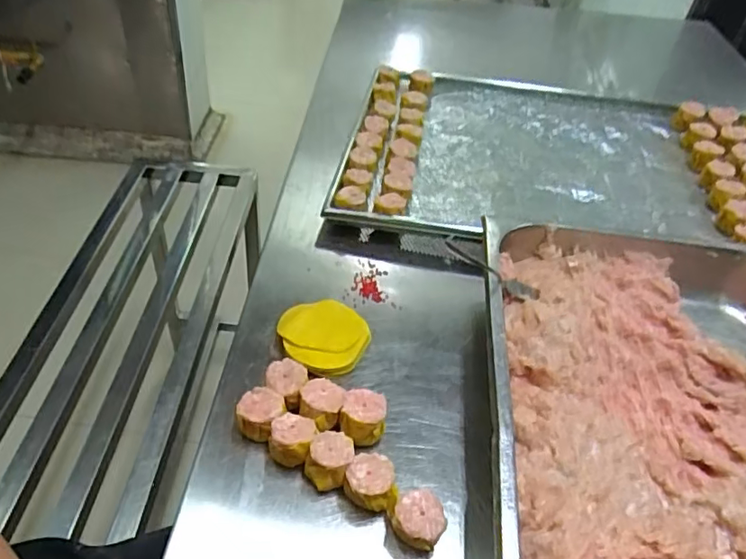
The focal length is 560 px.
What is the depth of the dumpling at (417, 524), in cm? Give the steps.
Opposite edges: (417, 488), (417, 551)
Real size ~ 4.7 cm
Size in pixels = 551 - 488 = 63 px
Distance from the camera = focal length * real size / size in pixels = 560 * 4.7 / 63 = 41.8 cm
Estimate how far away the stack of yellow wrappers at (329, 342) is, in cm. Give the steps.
Opposite edges: (277, 335), (371, 335)
Real size ~ 9.1 cm
Size in pixels = 371 - 277 = 94 px
Distance from the camera = focal length * real size / size in pixels = 560 * 9.1 / 94 = 54.2 cm
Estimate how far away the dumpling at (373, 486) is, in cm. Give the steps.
Opposite edges: (370, 452), (370, 512)
Real size ~ 4.6 cm
Size in pixels = 512 - 452 = 60 px
Distance from the camera = focal length * real size / size in pixels = 560 * 4.6 / 60 = 42.9 cm
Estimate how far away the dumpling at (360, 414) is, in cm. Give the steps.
Opposite edges: (363, 388), (363, 447)
Real size ~ 5.0 cm
Size in pixels = 447 - 388 = 59 px
Distance from the camera = focal length * real size / size in pixels = 560 * 5.0 / 59 = 47.5 cm
